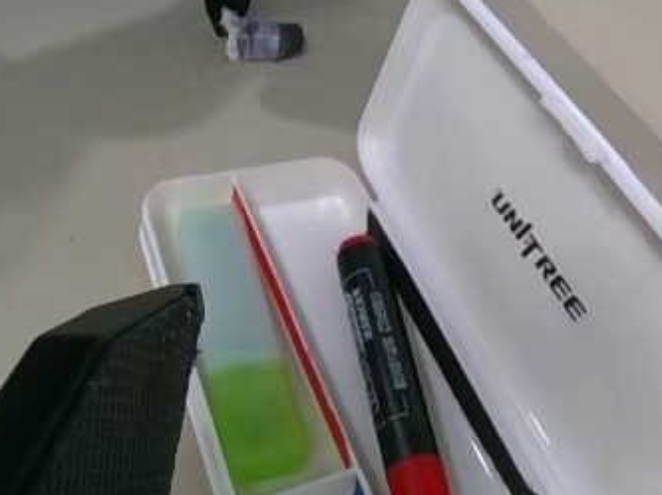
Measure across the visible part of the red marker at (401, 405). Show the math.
True size ≈ 1.7 cm
Edge pixels: (372, 413), (424, 400)
Apparent size = √((424 - 372)² + (413 - 400)²) = 54 px
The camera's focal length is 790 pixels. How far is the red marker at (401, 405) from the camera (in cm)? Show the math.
Depth = focal length · true size / apparent size = 790 · 1.7 / 54 = 24.9 cm
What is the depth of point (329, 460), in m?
0.25
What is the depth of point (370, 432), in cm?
25.9
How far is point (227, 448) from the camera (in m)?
0.24
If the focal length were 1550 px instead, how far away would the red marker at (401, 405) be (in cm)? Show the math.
Depth = focal length · true size / apparent size = 1550 · 1.7 / 54 = 48.8 cm
